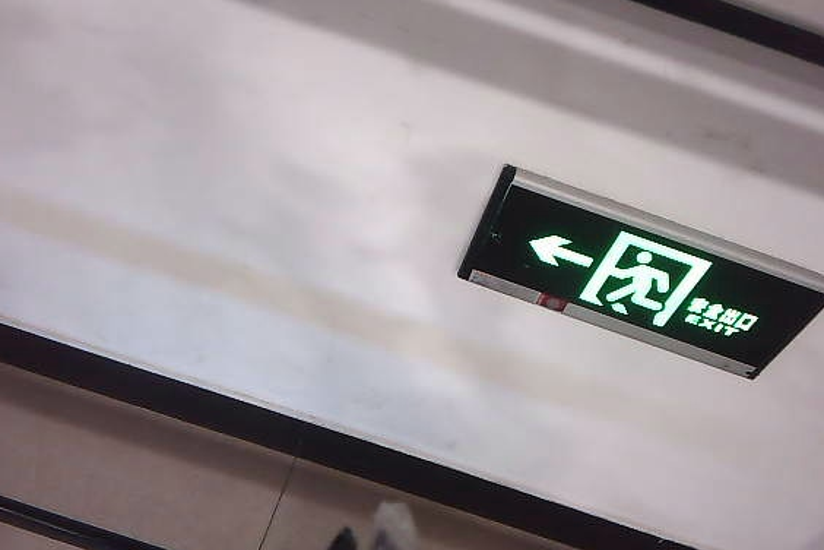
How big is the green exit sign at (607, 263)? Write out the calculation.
True size ≈ 31.3 cm
Opposite edges: (481, 220), (800, 331)
Apparent size = √((800 - 481)² + (331 - 220)²) = 338 px
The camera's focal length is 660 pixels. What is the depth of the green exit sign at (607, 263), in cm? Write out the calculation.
Depth = focal length · true size / apparent size = 660 · 31.3 / 338 = 61.1 cm
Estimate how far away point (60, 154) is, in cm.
66.3
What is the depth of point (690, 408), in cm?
71.4
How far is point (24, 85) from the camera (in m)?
0.618
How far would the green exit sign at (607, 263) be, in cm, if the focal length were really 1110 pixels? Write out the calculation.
Depth = focal length · true size / apparent size = 1110 · 31.3 / 338 = 102.8 cm
